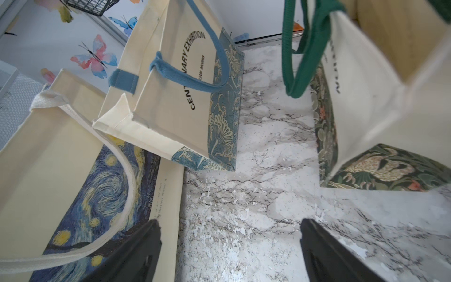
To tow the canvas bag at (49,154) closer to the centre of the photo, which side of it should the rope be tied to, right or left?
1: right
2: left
1
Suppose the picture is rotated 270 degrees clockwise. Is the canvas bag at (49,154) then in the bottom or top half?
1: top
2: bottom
2
